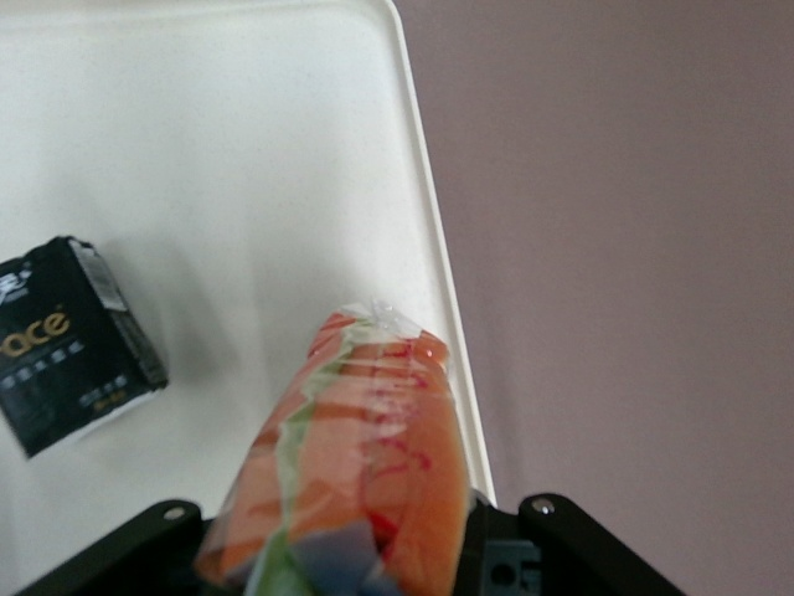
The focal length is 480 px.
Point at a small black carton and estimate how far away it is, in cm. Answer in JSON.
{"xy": [72, 342], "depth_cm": 18.6}
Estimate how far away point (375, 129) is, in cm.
23.8
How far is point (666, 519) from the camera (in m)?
0.243
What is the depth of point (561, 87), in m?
0.255
